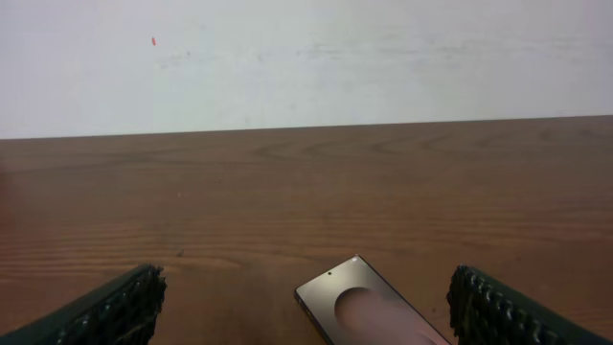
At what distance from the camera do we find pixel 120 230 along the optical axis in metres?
0.359

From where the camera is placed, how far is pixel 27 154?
0.523 meters

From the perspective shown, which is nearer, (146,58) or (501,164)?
(501,164)

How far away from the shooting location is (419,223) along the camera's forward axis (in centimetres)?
36.8

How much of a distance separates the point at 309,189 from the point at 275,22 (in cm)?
29.0

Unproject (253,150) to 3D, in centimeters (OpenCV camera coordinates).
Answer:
(-9.4, -3.7, 52.7)

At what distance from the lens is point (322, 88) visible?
0.578 metres

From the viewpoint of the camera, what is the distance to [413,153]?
20.40 inches

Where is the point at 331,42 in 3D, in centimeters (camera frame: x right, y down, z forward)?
(4.0, -22.6, 53.9)

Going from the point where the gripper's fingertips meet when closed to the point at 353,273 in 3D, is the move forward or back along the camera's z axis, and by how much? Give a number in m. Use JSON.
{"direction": "forward", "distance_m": 0.196}

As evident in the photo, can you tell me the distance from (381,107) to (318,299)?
0.436 meters

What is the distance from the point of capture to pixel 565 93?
63.7 cm

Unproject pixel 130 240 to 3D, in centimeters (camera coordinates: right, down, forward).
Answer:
(-20.0, 7.5, 34.6)

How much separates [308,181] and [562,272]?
30.1 centimetres

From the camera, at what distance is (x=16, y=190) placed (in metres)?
0.432

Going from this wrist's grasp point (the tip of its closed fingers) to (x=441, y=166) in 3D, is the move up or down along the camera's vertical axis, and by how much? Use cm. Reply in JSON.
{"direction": "up", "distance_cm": 4.4}

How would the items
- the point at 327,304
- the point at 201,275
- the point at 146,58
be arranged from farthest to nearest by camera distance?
1. the point at 146,58
2. the point at 201,275
3. the point at 327,304

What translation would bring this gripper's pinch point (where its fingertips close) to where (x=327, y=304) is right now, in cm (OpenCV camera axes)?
(1.6, 7.8, 17.0)

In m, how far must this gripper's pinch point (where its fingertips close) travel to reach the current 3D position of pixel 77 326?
0.057

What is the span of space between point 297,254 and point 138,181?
27.6 centimetres

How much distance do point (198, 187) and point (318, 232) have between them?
0.190m

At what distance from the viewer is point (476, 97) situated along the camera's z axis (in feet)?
2.036

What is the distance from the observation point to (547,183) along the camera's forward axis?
0.439m

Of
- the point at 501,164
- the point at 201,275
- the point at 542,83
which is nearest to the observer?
the point at 201,275

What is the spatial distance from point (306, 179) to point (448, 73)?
36.3cm

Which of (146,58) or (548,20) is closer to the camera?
(146,58)

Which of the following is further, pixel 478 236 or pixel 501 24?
pixel 501 24
